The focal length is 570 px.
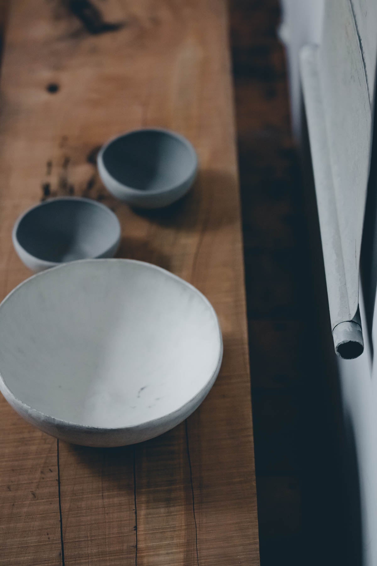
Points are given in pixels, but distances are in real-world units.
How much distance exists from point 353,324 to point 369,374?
8 centimetres

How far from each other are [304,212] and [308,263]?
196 millimetres

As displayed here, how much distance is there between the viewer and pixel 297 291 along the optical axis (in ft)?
4.94

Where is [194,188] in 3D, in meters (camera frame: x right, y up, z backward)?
(0.01, 0.19, -1.14)

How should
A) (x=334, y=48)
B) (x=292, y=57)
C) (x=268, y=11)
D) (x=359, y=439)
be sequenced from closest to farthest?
1. (x=359, y=439)
2. (x=334, y=48)
3. (x=292, y=57)
4. (x=268, y=11)

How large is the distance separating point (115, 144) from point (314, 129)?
15.3 inches

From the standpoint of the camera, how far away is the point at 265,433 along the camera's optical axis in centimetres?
123

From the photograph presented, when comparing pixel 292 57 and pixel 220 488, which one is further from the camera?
pixel 292 57

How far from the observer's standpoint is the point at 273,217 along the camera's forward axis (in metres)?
1.67

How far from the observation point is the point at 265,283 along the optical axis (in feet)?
5.02

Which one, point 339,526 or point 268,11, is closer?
point 339,526

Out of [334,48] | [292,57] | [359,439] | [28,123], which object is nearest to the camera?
[359,439]

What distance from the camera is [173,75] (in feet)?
4.45

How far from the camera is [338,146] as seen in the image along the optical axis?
0.93 meters

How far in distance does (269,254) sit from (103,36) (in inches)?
28.0

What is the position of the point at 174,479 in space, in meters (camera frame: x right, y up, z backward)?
(-0.02, -0.26, -0.76)

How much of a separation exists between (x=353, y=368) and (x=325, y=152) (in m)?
0.40

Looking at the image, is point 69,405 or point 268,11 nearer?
point 69,405

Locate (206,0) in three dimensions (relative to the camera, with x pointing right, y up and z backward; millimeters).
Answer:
(50, 767, -1554)

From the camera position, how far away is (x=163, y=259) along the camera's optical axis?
1006mm

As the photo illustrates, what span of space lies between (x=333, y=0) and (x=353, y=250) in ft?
1.63

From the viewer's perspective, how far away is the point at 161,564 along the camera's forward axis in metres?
0.69

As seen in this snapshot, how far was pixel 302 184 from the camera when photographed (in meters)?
1.72
